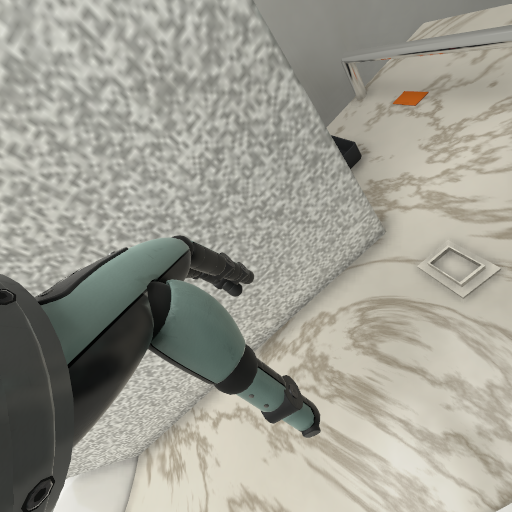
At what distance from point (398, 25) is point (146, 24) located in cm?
102.3

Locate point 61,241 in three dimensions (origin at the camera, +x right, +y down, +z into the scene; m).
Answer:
(-0.204, -0.015, 0.249)

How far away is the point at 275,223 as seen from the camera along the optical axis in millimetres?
332

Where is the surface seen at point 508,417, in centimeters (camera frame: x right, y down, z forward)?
(26.2, 16.8, 24.7)

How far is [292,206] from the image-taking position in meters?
0.326

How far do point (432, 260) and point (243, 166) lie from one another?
301 mm

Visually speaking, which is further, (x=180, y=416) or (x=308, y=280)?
(x=180, y=416)

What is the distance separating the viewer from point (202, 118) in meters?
0.231

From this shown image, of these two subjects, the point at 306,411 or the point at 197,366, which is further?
the point at 306,411

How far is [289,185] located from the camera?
306mm

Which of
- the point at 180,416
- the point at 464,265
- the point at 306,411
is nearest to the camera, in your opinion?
the point at 306,411

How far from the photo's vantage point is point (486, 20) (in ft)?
1.650

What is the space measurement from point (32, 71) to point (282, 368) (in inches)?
19.00

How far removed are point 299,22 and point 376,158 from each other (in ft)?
1.719

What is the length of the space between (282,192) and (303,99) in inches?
4.02

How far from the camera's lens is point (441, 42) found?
39.0cm

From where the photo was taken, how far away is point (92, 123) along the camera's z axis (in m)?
0.205

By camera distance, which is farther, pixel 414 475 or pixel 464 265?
pixel 464 265

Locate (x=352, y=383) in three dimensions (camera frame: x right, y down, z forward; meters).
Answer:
(0.143, 0.190, 0.353)

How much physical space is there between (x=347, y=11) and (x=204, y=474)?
1246mm

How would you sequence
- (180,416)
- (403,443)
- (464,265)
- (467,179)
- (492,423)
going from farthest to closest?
(180,416)
(467,179)
(464,265)
(403,443)
(492,423)

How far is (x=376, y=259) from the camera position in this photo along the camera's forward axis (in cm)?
41.7

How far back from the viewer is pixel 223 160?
26.0 cm
